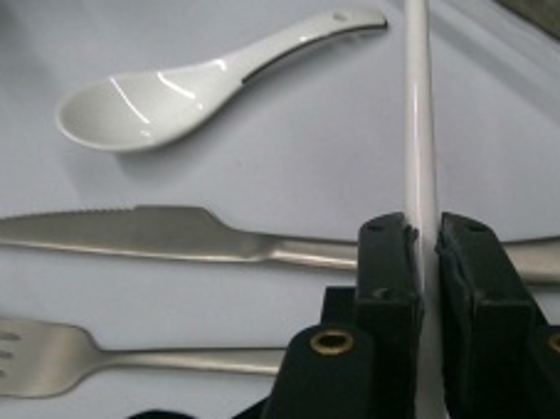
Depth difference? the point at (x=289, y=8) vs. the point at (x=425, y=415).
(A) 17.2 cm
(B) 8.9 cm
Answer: (A) 17.2 cm
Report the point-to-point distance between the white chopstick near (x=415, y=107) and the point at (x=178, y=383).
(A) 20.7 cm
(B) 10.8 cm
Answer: (B) 10.8 cm
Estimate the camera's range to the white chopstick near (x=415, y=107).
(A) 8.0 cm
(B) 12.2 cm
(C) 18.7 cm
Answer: (B) 12.2 cm
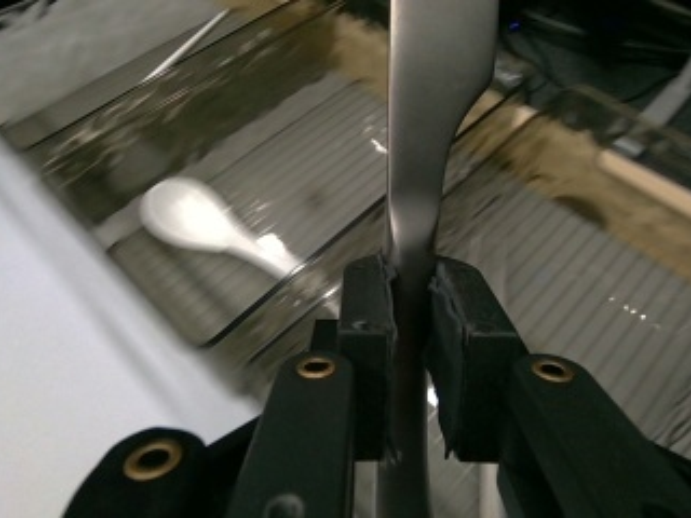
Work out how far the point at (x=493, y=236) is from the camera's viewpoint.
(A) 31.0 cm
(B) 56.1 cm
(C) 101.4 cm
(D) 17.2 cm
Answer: (A) 31.0 cm
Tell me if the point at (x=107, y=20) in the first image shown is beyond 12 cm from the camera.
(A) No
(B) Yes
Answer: (B) Yes
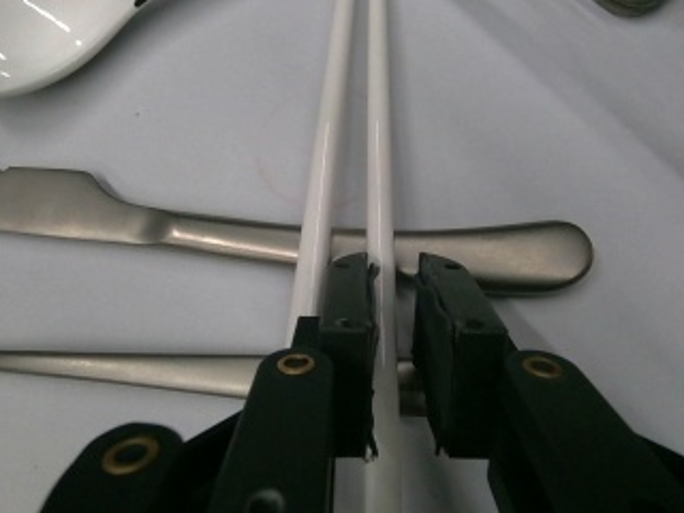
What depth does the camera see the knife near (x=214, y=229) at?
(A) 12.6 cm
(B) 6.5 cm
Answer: (A) 12.6 cm
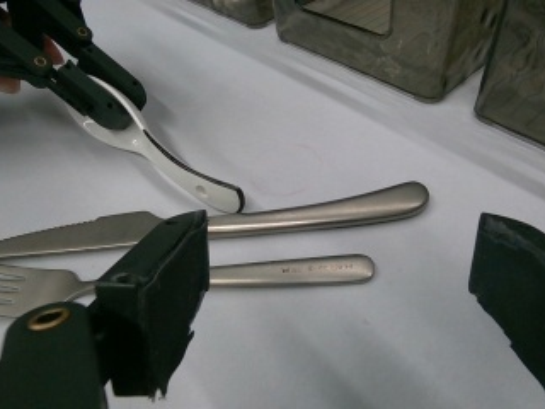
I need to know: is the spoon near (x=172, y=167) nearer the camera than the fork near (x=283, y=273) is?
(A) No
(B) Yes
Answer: (A) No
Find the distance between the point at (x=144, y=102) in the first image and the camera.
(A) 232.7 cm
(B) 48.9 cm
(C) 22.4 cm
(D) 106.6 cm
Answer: (C) 22.4 cm
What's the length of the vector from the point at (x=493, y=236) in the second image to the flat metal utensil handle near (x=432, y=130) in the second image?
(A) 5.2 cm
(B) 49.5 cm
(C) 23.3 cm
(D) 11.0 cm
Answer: (C) 23.3 cm
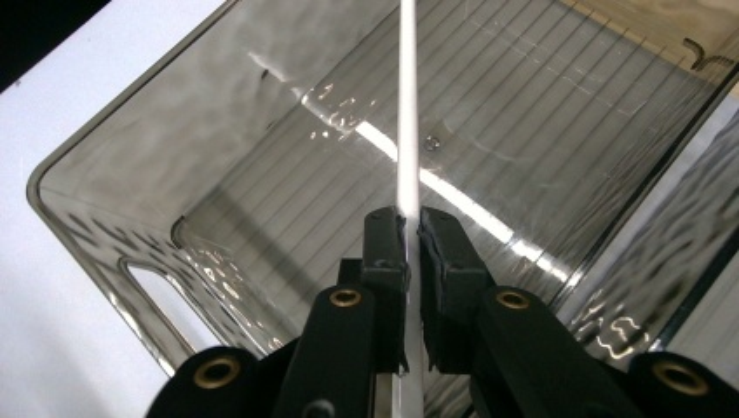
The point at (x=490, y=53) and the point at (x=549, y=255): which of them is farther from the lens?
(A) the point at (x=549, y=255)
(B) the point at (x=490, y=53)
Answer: (B) the point at (x=490, y=53)
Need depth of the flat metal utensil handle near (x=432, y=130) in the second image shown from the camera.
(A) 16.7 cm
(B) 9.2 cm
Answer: (B) 9.2 cm
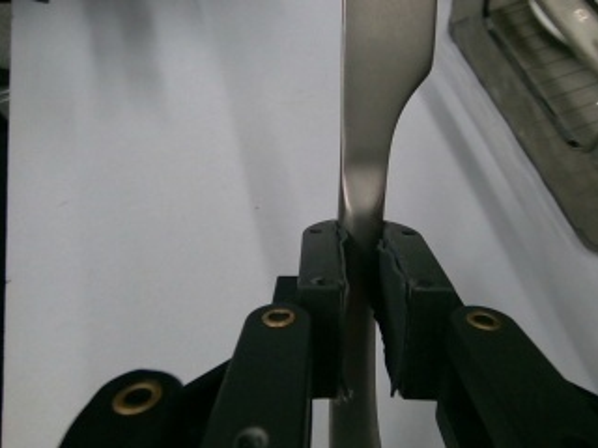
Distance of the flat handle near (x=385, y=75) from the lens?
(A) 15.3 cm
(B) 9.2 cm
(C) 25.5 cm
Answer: (B) 9.2 cm
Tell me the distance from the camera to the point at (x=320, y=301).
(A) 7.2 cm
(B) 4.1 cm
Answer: (A) 7.2 cm
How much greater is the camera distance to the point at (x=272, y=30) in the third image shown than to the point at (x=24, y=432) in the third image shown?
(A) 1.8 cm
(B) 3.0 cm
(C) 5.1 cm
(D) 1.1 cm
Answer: (B) 3.0 cm
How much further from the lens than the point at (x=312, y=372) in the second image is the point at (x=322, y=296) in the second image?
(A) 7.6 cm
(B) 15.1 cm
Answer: (B) 15.1 cm
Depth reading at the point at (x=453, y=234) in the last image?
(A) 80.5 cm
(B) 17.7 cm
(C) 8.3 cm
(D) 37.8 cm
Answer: (B) 17.7 cm
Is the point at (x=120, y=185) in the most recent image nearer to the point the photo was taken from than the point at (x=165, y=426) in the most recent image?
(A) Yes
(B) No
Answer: (B) No
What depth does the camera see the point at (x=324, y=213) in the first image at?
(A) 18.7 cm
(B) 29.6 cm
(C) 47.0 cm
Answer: (A) 18.7 cm
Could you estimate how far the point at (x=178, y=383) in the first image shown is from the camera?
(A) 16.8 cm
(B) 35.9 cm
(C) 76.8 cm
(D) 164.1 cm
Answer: (A) 16.8 cm
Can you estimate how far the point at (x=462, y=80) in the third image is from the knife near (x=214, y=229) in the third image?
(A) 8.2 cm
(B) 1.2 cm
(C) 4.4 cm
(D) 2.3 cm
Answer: (A) 8.2 cm
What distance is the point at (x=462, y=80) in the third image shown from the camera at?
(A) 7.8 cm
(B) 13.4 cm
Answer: (B) 13.4 cm
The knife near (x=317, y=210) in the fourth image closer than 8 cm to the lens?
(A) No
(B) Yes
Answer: (A) No
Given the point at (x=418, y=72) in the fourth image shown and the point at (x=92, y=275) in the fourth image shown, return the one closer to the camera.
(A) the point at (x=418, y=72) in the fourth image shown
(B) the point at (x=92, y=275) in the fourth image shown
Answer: (B) the point at (x=92, y=275) in the fourth image shown
